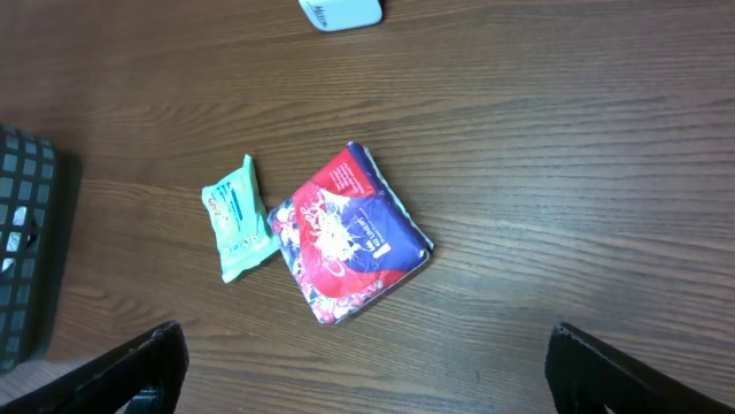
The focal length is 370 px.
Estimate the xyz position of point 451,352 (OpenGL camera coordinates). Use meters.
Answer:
(0.082, -0.137, -0.346)

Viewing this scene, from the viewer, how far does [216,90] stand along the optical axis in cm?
51.7

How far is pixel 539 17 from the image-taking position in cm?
36.3

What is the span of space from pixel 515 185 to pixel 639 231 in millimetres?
104

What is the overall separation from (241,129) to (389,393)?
36.1 cm

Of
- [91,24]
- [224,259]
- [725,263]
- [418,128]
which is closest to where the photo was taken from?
[725,263]

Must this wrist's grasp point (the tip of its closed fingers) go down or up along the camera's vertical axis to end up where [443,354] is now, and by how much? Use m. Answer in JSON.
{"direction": "down", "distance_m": 0.105}

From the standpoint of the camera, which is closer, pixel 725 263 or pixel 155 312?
pixel 725 263

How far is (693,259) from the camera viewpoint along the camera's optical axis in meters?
0.289

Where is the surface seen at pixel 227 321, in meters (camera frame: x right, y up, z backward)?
(-0.164, -0.140, -0.448)

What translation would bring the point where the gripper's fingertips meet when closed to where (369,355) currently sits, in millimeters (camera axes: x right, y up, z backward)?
(5, -117, -281)

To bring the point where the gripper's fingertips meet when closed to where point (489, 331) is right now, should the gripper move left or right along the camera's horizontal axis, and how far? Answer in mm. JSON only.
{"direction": "right", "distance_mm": 114}

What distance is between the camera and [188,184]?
1.666 feet

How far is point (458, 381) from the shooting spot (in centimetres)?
34.0

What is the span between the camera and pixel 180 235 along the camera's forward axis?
500mm

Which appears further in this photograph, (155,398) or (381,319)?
(381,319)

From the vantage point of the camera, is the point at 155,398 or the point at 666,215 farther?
the point at 666,215

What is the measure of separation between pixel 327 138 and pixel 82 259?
448 millimetres

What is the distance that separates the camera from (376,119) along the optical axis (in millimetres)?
414

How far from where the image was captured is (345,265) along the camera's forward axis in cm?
34.3

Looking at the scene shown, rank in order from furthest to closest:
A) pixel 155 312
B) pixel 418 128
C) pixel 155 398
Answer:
pixel 155 312 → pixel 418 128 → pixel 155 398

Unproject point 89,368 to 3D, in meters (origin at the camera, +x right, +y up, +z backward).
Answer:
(-0.051, -0.030, -0.068)

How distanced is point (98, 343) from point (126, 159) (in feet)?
0.893

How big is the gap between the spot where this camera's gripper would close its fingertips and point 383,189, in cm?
26.1

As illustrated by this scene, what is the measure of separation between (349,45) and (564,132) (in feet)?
0.846

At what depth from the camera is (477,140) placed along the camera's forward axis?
1.205 feet

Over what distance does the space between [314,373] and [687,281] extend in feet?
1.133
